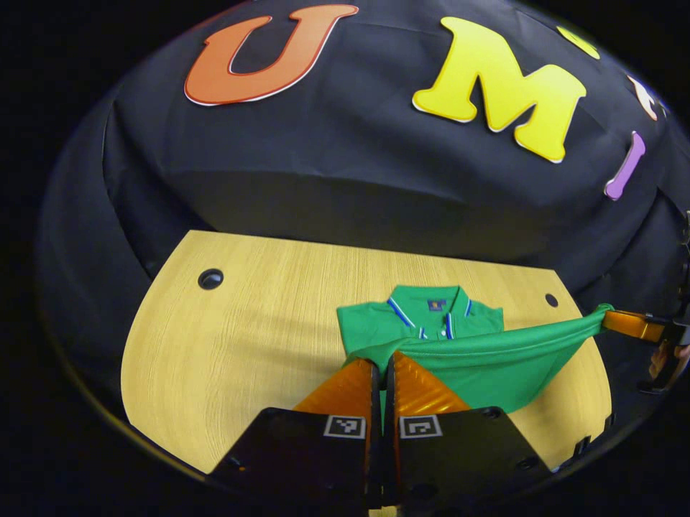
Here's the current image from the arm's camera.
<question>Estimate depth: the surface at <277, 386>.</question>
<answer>around 25.7cm</answer>
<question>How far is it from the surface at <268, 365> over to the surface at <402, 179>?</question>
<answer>around 39.5cm</answer>
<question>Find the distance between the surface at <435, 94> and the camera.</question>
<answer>around 24.4cm</answer>
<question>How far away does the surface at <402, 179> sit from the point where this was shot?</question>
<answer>around 36.5cm</answer>
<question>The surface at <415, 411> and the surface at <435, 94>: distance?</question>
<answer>around 41.0cm</answer>
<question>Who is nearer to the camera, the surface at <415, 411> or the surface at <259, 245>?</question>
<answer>the surface at <415, 411></answer>
